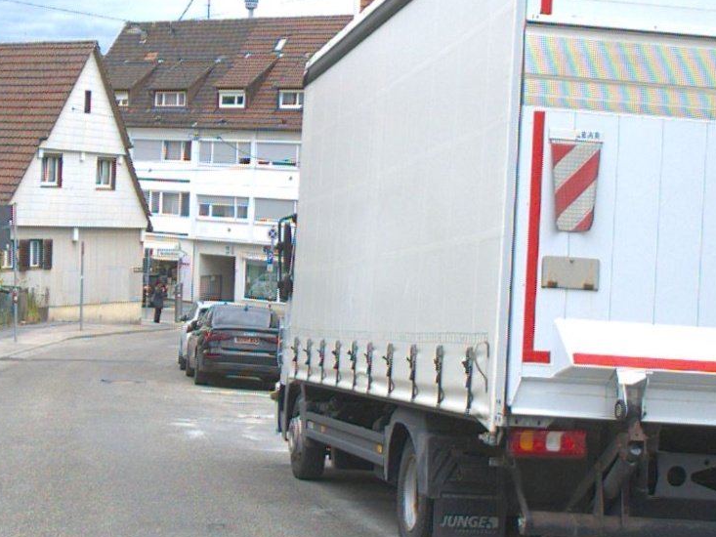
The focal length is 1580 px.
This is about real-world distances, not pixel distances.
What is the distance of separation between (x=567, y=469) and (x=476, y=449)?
1540 millimetres

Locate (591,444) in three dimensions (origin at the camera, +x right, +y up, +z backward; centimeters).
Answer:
(113, -82, -782)

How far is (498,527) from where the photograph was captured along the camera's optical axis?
374 inches

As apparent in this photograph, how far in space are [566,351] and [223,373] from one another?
69.1ft

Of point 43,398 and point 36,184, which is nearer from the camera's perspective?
point 43,398

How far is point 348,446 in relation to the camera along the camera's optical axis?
1202 cm

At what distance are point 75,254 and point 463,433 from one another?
50836 millimetres

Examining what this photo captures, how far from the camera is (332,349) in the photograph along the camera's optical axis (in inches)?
472

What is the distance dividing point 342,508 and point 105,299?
4980 centimetres

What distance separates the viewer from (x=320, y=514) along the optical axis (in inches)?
460

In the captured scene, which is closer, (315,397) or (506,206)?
(506,206)

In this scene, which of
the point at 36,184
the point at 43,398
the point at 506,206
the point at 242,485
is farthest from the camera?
the point at 36,184

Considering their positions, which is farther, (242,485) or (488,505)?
(242,485)

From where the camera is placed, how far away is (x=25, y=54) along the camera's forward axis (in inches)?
2349

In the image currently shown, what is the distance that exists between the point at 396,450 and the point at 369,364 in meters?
0.66

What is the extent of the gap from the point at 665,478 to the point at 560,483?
213 cm

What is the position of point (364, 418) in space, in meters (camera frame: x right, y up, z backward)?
(0.05, -1.14, -12.69)

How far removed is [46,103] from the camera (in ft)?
189

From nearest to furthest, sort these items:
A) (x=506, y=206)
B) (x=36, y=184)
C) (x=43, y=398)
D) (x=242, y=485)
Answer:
(x=506, y=206)
(x=242, y=485)
(x=43, y=398)
(x=36, y=184)

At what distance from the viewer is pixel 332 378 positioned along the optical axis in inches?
480

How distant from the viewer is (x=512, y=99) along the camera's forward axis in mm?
8078

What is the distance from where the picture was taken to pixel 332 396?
44.9 ft

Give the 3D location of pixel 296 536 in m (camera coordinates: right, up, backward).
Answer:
(-0.41, -1.69, -10.41)
